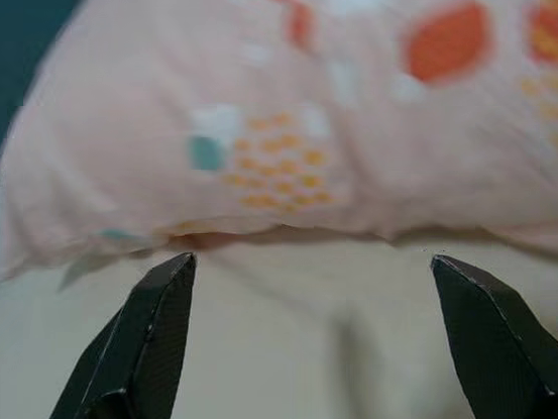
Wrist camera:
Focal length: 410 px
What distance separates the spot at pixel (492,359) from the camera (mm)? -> It's 80 millimeters away.
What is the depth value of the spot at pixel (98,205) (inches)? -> It's roughly 9.3 inches from the lens.
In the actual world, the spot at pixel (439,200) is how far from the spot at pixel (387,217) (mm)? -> Looks like 30 millimeters.
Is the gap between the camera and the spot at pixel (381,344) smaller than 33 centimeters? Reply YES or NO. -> YES
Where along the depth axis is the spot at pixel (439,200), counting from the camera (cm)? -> Close to 15.9 centimeters.
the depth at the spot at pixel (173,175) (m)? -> Close to 0.203 meters.
